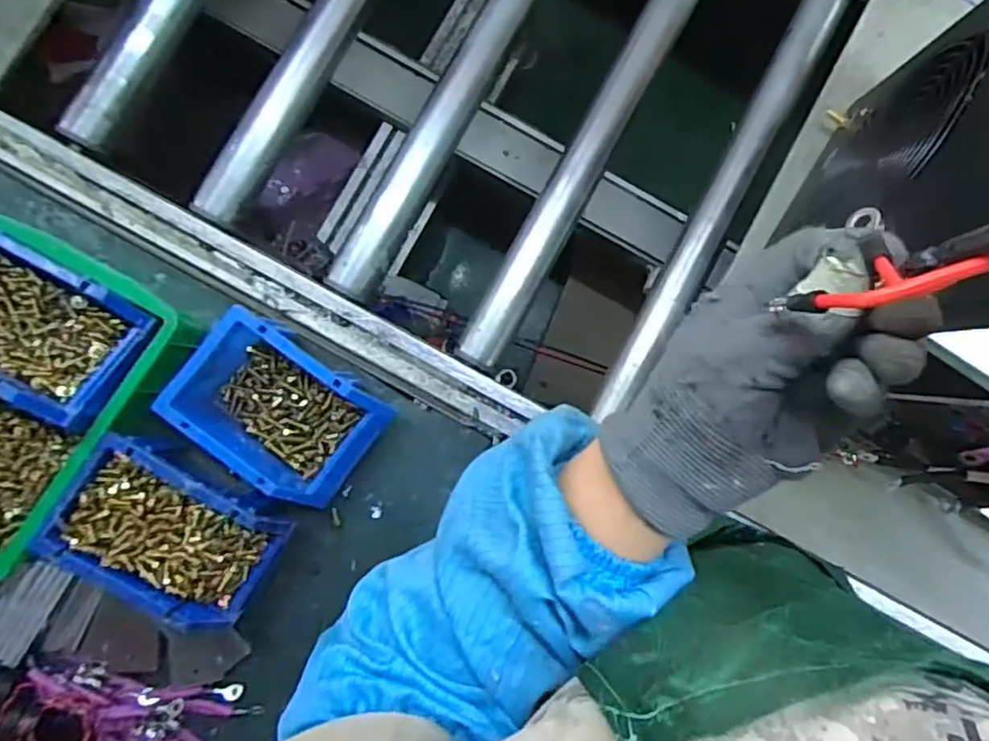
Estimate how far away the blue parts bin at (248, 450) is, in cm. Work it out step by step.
Edge pixels: (188, 358), (352, 473)
Real size ≈ 17.3 cm
Size in the image = √((352 − 188)² + (473 − 358)²) = 200 px
Focal length ≈ 640 px
Depth = focal length × real size ÷ size in the image = 640 × 17.3 ÷ 200 = 55.4 cm
